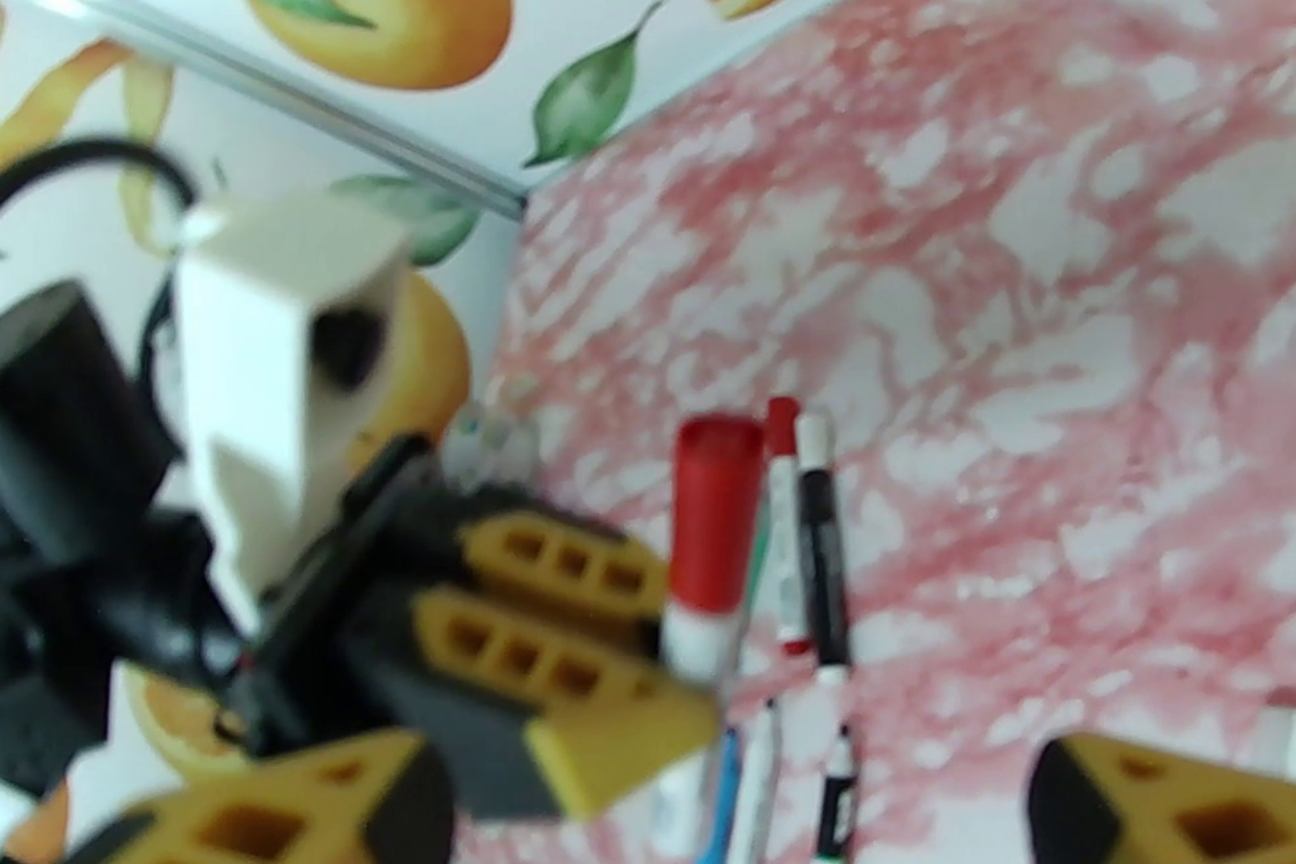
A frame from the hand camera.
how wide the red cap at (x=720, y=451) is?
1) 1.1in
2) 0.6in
2
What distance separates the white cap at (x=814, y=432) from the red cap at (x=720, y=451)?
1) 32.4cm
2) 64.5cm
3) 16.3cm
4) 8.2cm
1
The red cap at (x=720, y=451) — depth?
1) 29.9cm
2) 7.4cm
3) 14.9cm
3
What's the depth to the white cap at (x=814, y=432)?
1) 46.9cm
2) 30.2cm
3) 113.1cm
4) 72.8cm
1
